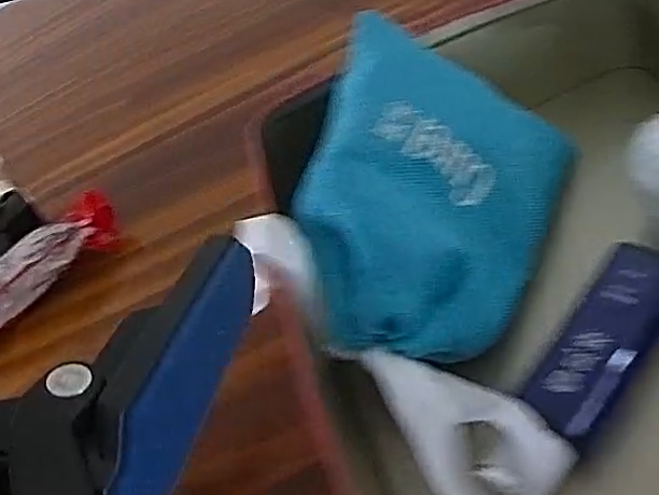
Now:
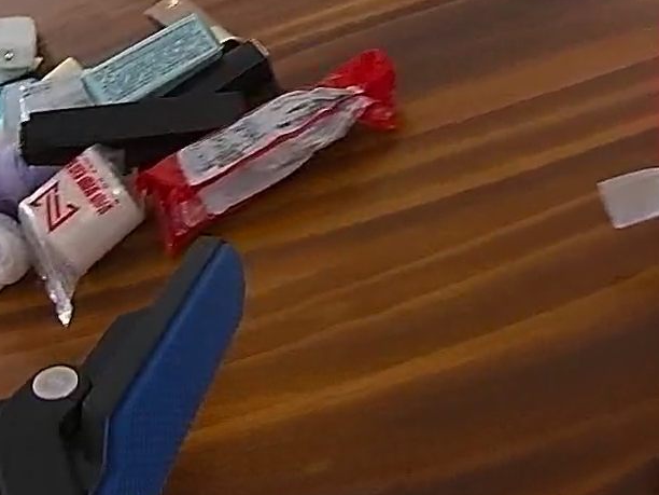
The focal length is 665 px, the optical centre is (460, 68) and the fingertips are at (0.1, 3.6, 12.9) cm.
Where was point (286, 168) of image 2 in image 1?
[39, 288]
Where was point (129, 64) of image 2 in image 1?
out of view
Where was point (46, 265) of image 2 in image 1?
out of view
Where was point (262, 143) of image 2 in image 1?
[14, 272]
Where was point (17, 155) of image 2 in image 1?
out of view
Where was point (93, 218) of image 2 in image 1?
out of view
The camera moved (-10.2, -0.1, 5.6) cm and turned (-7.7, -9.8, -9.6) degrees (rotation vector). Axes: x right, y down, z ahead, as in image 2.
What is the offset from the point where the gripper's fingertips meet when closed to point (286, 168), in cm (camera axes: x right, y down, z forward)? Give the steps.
Same point in image 1: (39, 288)
Lens distortion: too large to triangulate
Estimated depth ≈ 24.9 cm
Right of the camera ≈ -6.7 cm
Down from the camera ≈ 3.9 cm
From the fingertips = (right, down, depth) - fingertips = (-6.7, 3.9, 24.9) - (0.1, 3.6, 12.9) = (-6.8, 0.3, 12.0) cm
Between the fingers? no
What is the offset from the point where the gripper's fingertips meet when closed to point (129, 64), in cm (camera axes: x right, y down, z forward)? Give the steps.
Same point in image 1: out of view, so can't triangulate
Estimated depth ≈ 27.9 cm
Right of the camera ≈ -15.2 cm
Down from the camera ≈ -0.2 cm
From the fingertips = (right, down, depth) - fingertips = (-15.2, -0.2, 27.9) - (0.1, 3.6, 12.9) = (-15.3, -3.8, 15.0) cm
Between the fingers? no
